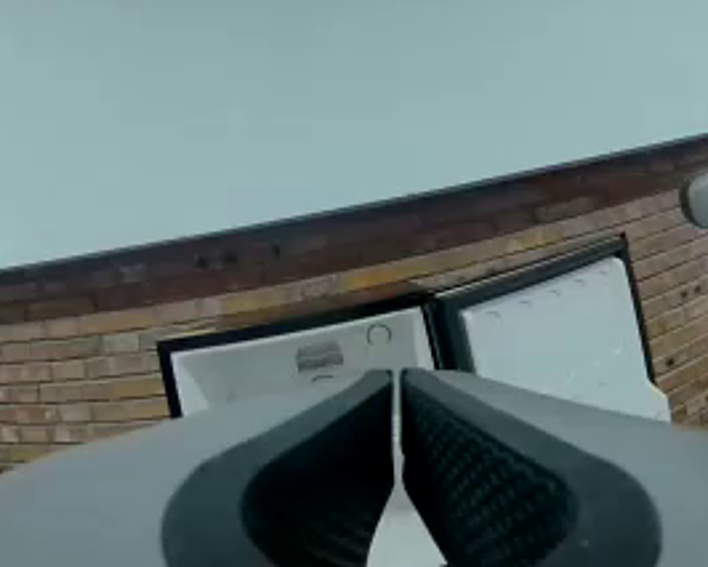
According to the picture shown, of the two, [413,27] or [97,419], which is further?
[97,419]

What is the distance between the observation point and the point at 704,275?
1013mm

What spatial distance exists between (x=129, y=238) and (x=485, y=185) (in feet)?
2.917

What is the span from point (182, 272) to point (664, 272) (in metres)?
1.352

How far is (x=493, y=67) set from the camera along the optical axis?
85.9 centimetres

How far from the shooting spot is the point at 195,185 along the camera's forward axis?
868 millimetres

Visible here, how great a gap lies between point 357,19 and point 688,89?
1.012 meters

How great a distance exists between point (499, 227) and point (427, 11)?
0.602m

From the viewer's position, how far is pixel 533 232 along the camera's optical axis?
3.290ft

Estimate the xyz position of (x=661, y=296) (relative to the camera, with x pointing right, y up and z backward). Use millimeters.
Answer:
(899, -83, -1015)

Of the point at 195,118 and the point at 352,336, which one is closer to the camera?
the point at 352,336

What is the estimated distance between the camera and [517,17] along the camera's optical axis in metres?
0.852

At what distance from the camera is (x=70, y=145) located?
86.3cm

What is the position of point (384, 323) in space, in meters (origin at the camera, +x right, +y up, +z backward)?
(0.043, -0.058, -0.588)

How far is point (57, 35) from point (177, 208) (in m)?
0.653

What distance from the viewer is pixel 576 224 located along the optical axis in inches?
39.45

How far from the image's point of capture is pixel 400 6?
33.47 inches

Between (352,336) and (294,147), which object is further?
(294,147)

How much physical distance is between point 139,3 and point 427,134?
854 mm

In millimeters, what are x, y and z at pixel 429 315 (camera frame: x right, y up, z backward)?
(103, -45, -552)

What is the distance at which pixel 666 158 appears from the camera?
99.6cm
